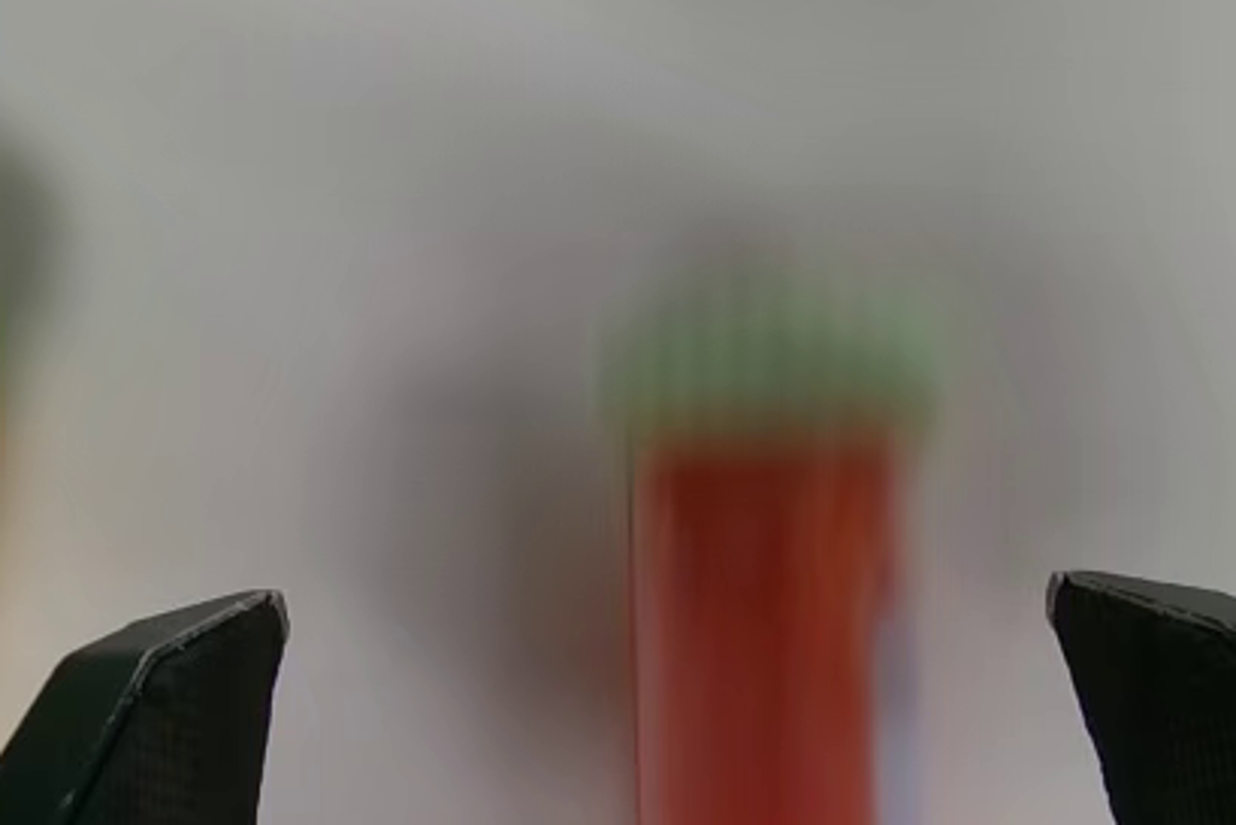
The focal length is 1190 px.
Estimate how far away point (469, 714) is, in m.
0.13
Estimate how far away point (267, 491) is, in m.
0.13
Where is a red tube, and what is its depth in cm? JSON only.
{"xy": [766, 757], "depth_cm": 11.7}
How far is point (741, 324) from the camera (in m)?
0.13
